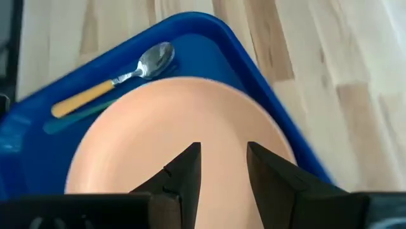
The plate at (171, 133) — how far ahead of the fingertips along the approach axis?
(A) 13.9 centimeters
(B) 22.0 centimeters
(A) 13.9 centimeters
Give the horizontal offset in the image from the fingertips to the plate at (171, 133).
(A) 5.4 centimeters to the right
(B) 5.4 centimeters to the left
(B) 5.4 centimeters to the left
